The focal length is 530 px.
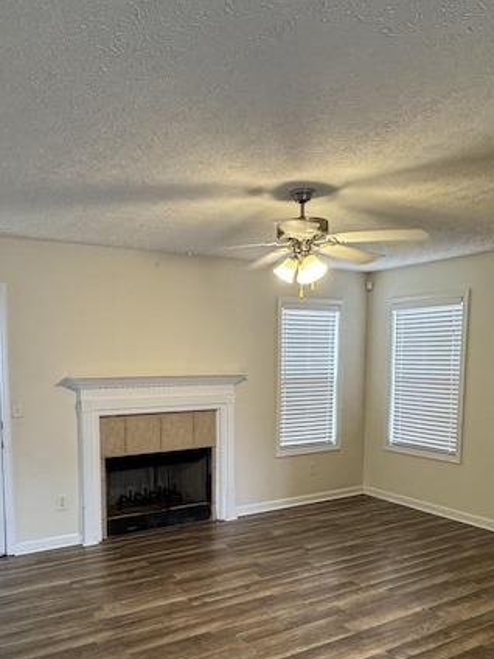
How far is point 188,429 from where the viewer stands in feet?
16.5

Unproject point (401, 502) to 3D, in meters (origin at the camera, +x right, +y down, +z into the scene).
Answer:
(1.69, 1.98, 5.95)

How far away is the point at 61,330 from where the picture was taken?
14.6 feet

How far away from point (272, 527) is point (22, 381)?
2730 mm

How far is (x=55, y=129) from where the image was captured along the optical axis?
2314 millimetres

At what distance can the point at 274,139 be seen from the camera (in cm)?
255

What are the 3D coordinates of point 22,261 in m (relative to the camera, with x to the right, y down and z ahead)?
(-1.87, -0.53, 4.28)

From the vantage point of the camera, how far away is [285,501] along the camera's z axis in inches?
225

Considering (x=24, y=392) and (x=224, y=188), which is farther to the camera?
(x=24, y=392)

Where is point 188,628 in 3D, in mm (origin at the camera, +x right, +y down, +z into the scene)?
(-357, 1848, 2984)

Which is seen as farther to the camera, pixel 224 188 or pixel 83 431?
pixel 83 431

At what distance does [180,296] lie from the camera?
5.15 meters

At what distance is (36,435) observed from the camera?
4.24 m

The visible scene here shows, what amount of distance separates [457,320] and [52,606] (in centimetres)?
455

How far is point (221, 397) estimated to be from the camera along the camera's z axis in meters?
5.24

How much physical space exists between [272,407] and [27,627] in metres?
3.39

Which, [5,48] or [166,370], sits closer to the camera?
[5,48]

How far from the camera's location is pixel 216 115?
228 cm

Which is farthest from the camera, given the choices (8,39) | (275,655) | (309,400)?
(309,400)

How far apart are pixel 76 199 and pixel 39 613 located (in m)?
2.65

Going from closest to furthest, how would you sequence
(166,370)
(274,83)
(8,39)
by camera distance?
(8,39) → (274,83) → (166,370)

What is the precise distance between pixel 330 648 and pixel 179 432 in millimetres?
2539

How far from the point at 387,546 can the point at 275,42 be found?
409cm
